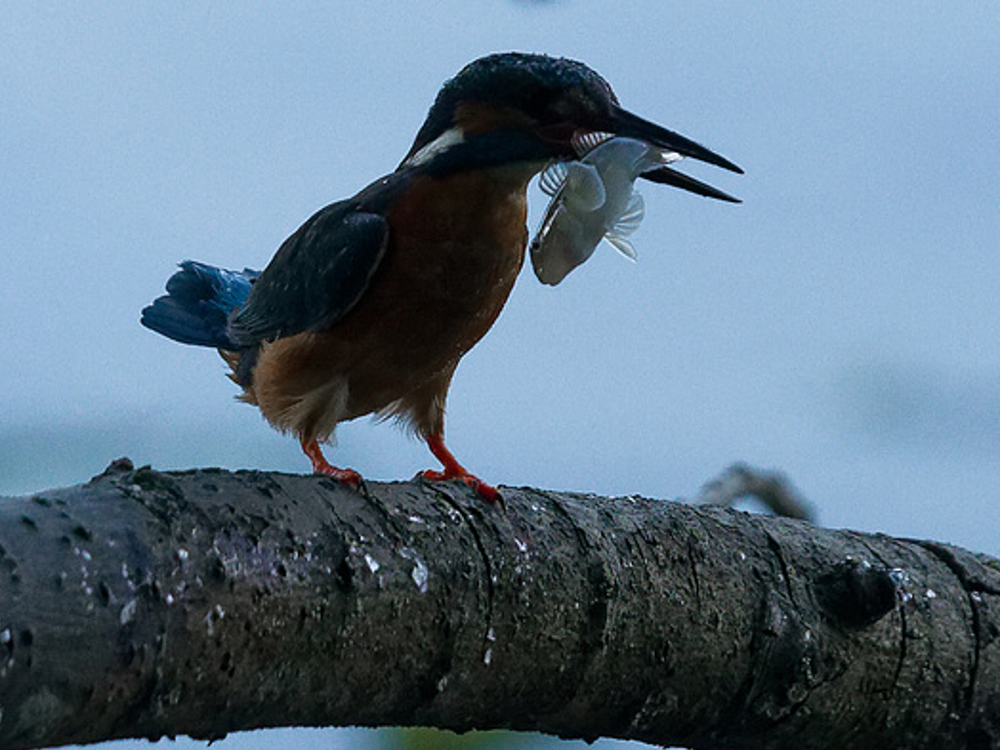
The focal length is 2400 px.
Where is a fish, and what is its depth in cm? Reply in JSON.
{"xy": [592, 203], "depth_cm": 55.3}
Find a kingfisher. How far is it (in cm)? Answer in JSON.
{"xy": [405, 260], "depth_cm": 59.8}
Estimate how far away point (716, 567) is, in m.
0.496
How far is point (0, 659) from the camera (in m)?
0.389
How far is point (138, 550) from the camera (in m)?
0.415
